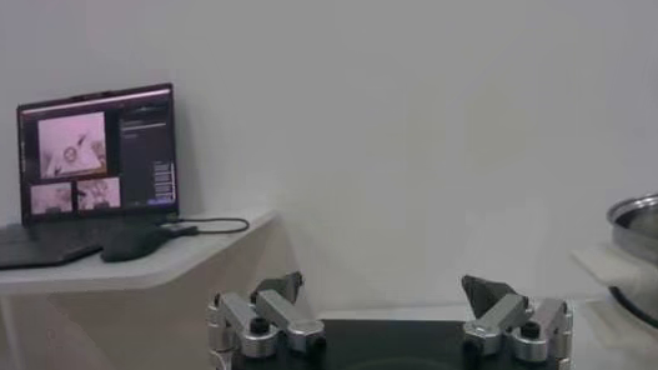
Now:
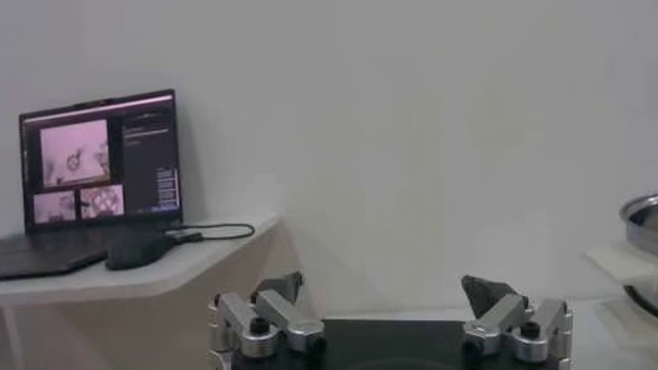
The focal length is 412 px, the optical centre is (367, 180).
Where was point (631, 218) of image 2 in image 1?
[617, 220]
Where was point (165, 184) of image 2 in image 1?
[161, 177]
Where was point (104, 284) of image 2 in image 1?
[99, 275]
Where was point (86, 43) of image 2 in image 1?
[85, 35]
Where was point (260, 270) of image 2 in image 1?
[254, 265]
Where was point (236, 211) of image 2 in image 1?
[232, 206]
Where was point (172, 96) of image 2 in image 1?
[170, 90]
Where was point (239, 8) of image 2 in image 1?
[238, 3]
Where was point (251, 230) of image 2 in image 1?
[246, 225]
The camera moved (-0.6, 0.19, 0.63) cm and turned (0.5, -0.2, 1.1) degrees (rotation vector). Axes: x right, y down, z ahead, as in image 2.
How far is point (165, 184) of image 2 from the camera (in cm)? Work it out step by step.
Same point in image 1: (161, 177)
Lens distortion: small
Corrected for the turn = (161, 177) rotated by (-0.5, 0.2, -1.1) degrees = (163, 185)
Disparity in x = 163 - 165 = -2 px, too small to triangulate
Estimated depth: about 75.8 cm
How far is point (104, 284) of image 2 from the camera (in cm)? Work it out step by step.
Same point in image 1: (99, 275)
Lens distortion: small
Corrected for the turn = (99, 275) rotated by (-0.5, 0.2, -1.1) degrees = (102, 284)
Disparity in x = 102 - 104 = -2 px, too small to triangulate
Estimated depth: about 45.6 cm
